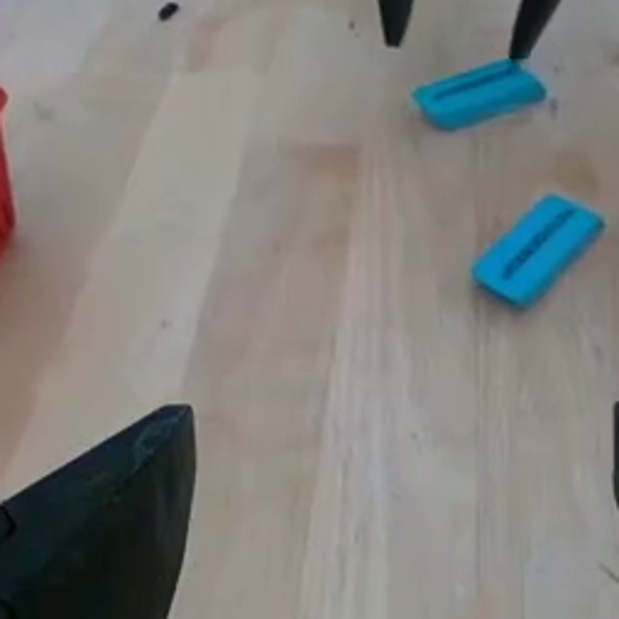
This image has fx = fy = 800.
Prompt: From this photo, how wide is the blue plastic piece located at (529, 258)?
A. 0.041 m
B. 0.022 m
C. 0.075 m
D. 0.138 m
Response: B

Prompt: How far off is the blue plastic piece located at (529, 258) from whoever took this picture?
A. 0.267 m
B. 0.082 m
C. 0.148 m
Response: A

